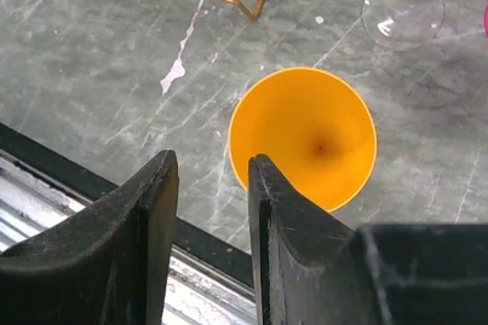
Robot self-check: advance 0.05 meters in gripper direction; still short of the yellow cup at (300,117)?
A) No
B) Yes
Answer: B)
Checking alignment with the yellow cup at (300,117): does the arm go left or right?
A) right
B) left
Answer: A)
